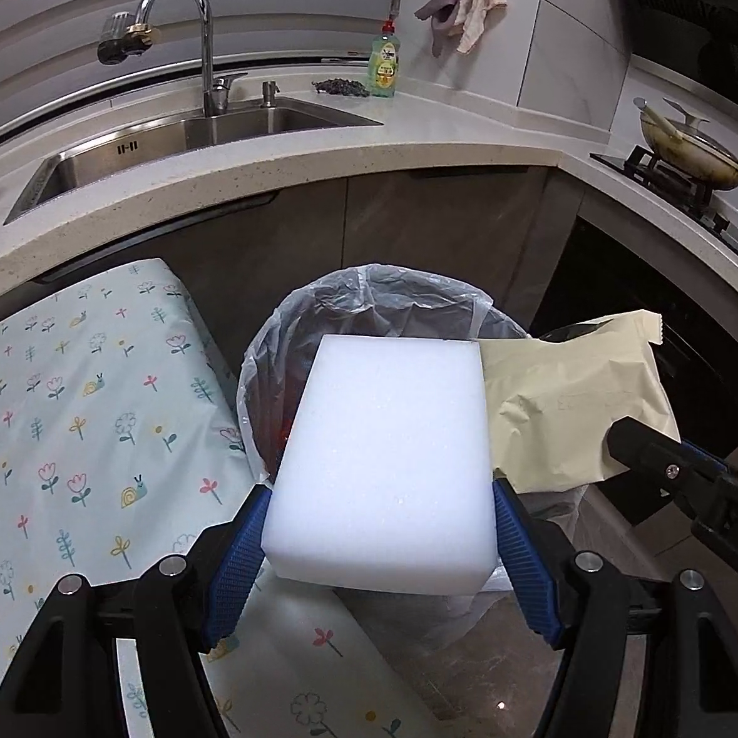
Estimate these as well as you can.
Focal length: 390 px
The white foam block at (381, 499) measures 0.066m across.
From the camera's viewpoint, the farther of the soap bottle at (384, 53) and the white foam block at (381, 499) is the soap bottle.
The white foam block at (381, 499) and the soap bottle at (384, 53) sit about 1.007m from each other.
